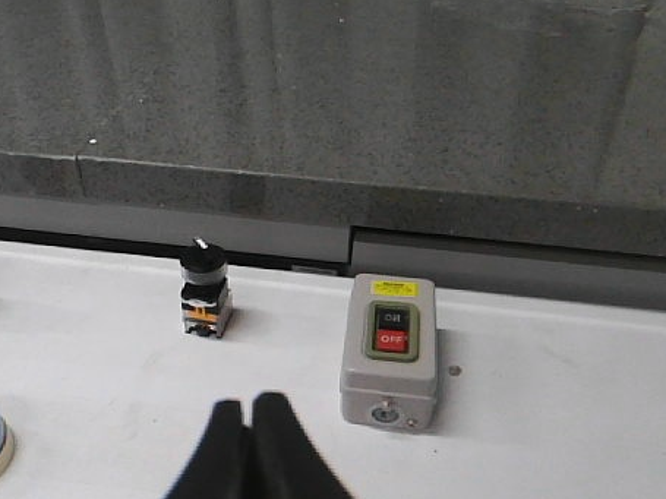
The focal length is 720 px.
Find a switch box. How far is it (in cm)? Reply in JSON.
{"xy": [390, 346], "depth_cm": 45.5}
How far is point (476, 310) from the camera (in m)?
0.557
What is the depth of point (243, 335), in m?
0.543
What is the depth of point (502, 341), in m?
0.530
